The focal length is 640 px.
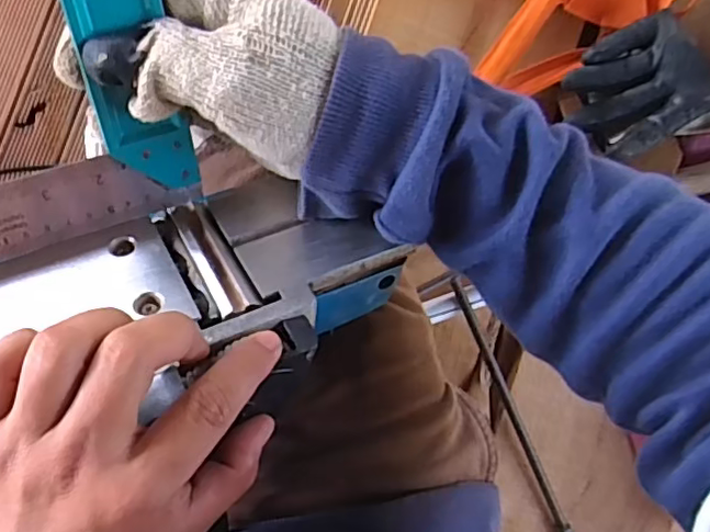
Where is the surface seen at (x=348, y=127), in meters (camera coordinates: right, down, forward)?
(-0.004, -0.057, 0.273)

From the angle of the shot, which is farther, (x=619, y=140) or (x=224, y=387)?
(x=619, y=140)

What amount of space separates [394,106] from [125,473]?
179 millimetres

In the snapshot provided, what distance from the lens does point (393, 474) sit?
36.4cm

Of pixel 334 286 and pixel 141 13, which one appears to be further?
pixel 334 286

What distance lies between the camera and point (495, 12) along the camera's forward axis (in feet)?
2.014

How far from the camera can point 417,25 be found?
586 millimetres

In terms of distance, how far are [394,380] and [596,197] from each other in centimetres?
15.4

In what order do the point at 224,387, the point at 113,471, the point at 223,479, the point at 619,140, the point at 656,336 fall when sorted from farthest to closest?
the point at 619,140
the point at 656,336
the point at 223,479
the point at 224,387
the point at 113,471

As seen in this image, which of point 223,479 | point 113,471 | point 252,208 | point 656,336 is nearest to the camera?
point 113,471

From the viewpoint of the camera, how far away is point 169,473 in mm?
220

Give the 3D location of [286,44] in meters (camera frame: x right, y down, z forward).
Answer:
(-0.028, -0.089, 0.261)

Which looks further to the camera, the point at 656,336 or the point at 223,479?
the point at 656,336

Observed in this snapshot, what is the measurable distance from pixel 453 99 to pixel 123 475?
197 millimetres

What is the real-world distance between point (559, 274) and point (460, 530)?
18.5 cm

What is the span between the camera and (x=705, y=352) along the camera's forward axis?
0.286 m

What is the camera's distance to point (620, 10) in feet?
1.978

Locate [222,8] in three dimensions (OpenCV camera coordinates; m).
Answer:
(-0.056, -0.108, 0.270)

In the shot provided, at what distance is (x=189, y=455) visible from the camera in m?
0.224

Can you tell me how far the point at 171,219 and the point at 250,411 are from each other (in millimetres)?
105

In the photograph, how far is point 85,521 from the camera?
20.9 centimetres

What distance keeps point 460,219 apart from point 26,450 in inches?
7.90

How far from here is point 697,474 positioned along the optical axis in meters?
0.296
